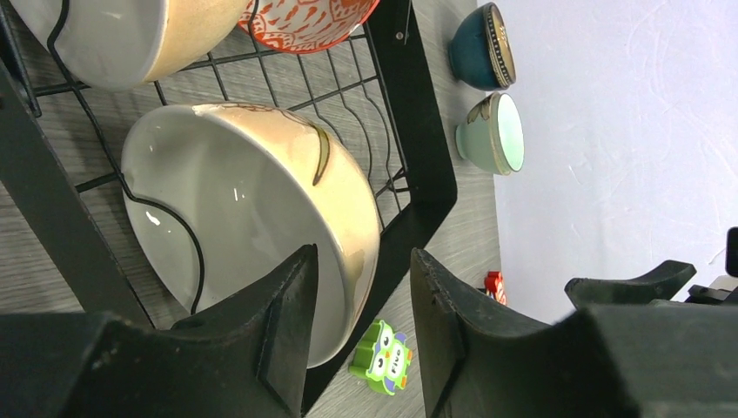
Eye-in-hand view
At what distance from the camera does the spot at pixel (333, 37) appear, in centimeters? 21.5 centimeters
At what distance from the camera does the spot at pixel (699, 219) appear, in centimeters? 56.7 centimeters
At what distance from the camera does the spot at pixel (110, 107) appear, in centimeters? 17.5 centimeters
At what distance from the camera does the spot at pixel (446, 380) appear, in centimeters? 7.7 centimeters
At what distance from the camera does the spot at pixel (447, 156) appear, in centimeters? 34.4 centimeters
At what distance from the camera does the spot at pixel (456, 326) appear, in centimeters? 7.2 centimeters
